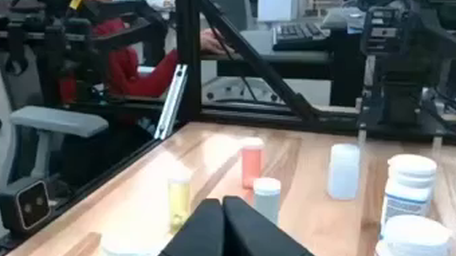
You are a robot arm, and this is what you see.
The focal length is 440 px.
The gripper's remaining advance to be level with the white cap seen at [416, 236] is 6.1 in.
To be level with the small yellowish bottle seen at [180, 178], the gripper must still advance 12.6 in.
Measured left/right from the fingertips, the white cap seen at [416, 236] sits 5.9 in right.
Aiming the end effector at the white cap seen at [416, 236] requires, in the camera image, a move down.
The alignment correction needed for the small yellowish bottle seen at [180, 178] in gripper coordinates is 0.3 in left and 5.5 in down.
